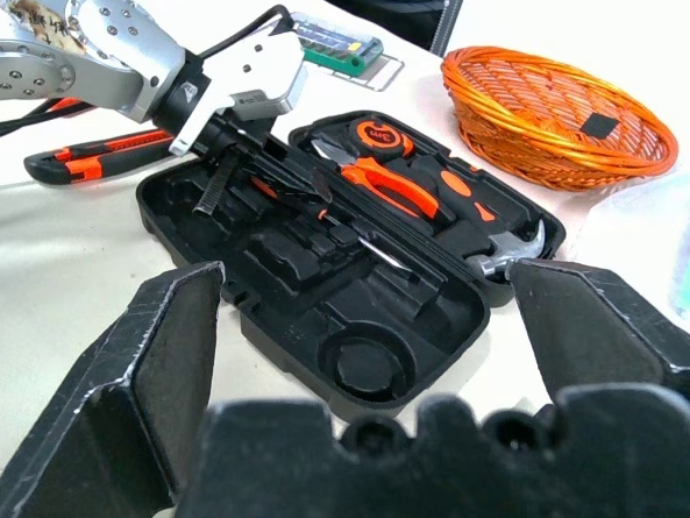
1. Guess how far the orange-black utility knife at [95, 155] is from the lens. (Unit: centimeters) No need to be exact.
36cm.
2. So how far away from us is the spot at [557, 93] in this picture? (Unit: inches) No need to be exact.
23in.
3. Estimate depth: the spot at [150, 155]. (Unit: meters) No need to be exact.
0.38m.
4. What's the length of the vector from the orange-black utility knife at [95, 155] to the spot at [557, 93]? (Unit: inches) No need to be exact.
21in.
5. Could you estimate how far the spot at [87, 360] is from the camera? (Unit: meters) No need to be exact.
0.06m.
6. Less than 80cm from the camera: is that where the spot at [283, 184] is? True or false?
True.
